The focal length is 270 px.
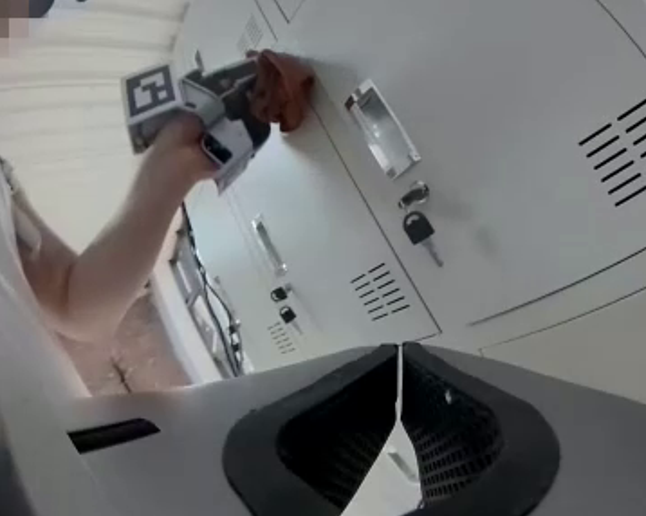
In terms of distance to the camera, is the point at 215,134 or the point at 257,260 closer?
the point at 215,134

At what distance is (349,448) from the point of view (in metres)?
0.086

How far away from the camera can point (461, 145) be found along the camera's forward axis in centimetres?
20.0

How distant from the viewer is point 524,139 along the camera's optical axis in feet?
0.525

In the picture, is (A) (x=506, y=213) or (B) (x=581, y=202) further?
(A) (x=506, y=213)

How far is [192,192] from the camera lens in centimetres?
69.0

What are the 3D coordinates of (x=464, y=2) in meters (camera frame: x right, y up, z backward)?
(0.110, 0.219, -0.150)

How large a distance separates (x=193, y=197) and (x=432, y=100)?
0.649m

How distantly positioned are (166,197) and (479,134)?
316 mm

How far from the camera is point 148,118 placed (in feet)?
0.797

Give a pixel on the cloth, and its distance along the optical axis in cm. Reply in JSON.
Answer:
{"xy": [282, 85], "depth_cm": 29.3}

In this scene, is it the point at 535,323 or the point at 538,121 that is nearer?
the point at 538,121

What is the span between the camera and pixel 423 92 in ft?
0.682

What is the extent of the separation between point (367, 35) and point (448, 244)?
23.8 centimetres

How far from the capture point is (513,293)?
0.205 metres

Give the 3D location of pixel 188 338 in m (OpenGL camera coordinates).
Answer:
(-2.074, -1.244, -4.178)

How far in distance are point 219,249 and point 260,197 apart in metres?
0.250

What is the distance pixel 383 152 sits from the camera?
0.259 meters
